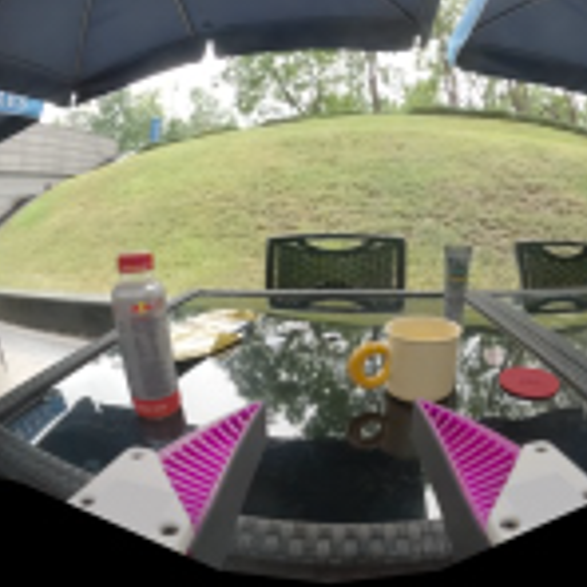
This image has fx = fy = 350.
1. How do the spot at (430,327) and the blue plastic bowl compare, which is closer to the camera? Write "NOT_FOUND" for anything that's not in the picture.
NOT_FOUND
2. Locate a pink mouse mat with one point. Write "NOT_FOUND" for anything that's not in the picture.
NOT_FOUND
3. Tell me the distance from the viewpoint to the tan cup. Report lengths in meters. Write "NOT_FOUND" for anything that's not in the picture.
0.35 meters
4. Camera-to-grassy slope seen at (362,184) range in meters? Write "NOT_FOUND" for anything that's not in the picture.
3.92 meters
